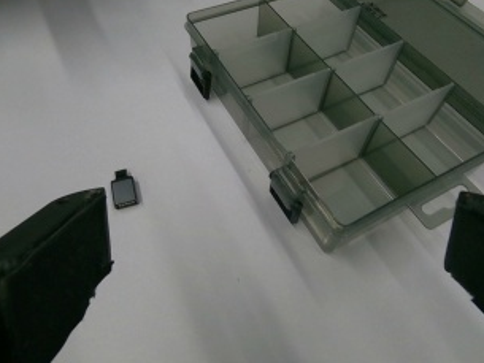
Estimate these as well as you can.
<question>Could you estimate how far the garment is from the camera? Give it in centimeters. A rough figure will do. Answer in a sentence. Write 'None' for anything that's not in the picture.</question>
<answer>None</answer>
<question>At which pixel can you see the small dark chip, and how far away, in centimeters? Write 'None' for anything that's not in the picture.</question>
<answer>(124,191), 22 cm</answer>
